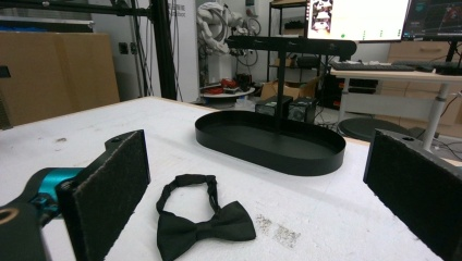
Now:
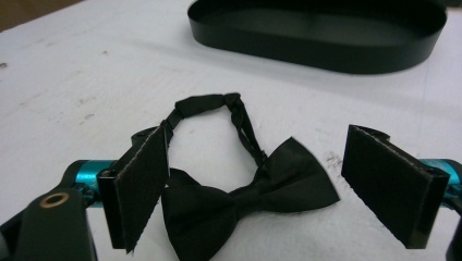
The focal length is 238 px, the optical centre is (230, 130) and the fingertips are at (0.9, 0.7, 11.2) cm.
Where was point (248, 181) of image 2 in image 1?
[207, 220]
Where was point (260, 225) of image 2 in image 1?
[209, 246]
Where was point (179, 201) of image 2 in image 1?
[166, 223]
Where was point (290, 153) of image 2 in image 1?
[233, 208]
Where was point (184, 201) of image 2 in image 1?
[169, 222]
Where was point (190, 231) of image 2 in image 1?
[168, 239]
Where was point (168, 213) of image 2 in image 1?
[160, 229]
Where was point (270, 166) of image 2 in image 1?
[220, 213]
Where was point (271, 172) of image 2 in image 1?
[220, 216]
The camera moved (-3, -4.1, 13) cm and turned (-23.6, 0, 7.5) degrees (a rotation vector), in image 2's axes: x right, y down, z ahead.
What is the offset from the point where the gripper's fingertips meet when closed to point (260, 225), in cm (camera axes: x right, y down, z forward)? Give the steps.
In image 1: (209, 246)
Lens distortion: small
With the camera's turn undone = (209, 246) rotated by (23.6, 0, -7.5) degrees = (219, 142)
Parallax in y = 142 - 225 = -83 px
Pixels from centre = 142 - 130 = 12 px
Depth = (focal length · move down - pixels from centre · move ahead) / parallax = (238 · (-4.1) - 12 · 13) / (-83) = (-975.8 - 156) / (-83) = -1131.8 / (-83) = 13.6 cm
Right of the camera = (x - centre x) · depth / focal length = (260 - 230) · 13.6 / 238 = 1.7 cm
Down from the camera = (y - centre y) · depth / focal length = (225 - 130) · 13.6 / 238 = 5.4 cm
Offset = (right, down, depth) - fingertips = (1.7, 5.4, 13.6) - (0.9, 0.7, 11.2) = (0.8, 4.7, 2.4) cm
Is that point where the fingertips would close? no
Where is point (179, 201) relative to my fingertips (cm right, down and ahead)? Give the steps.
In image 1: (166, 223)
Lens distortion: small
With the camera's turn undone = (166, 223) rotated by (23.6, 0, -7.5) degrees = (176, 128)
Parallax in y = 128 - 201 = -73 px
Pixels from centre = 128 - 130 = -2 px
Depth = (focal length · move down - pixels from centre · move ahead) / parallax = (238 · (-4.1) - (-2) · 13) / (-73) = (-975.8 - (-26)) / (-73) = -949.8 / (-73) = 13.0 cm
Right of the camera = (x - centre x) · depth / focal length = (179 - 230) · 13.0 / 238 = -2.8 cm
Down from the camera = (y - centre y) · depth / focal length = (201 - 130) · 13.0 / 238 = 3.9 cm
Offset = (right, down, depth) - fingertips = (-2.8, 3.9, 13.0) - (0.9, 0.7, 11.2) = (-3.7, 3.2, 1.8) cm
Is that point where the fingertips would close? no
